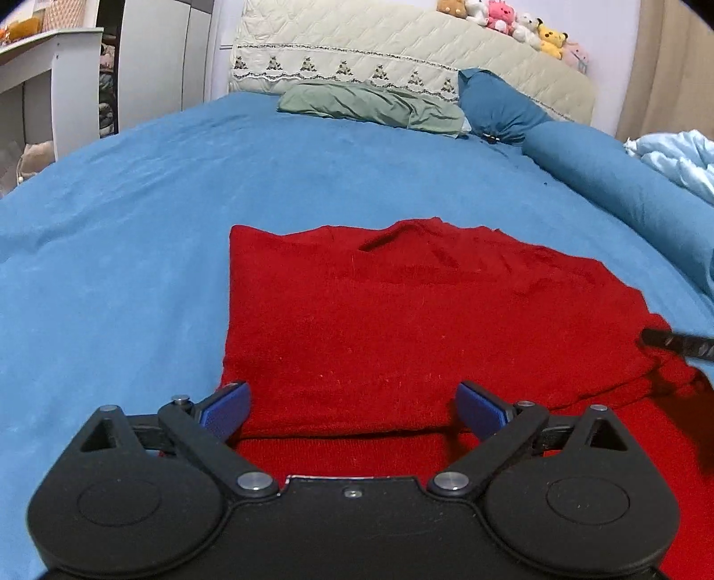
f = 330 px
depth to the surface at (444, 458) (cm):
13.1
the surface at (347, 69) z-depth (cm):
110.2
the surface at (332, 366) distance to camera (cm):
15.8
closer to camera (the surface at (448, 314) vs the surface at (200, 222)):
surface at (448, 314)
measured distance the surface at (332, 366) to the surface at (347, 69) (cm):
138.6
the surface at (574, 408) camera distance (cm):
15.7
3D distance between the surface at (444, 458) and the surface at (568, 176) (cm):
91.6
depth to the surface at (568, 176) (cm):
71.7
